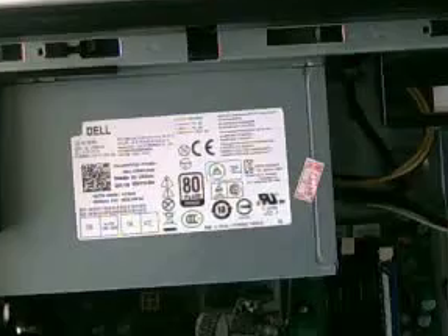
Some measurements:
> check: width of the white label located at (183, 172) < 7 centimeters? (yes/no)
yes
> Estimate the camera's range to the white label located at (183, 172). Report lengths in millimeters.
224
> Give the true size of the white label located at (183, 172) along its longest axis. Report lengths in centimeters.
7.7
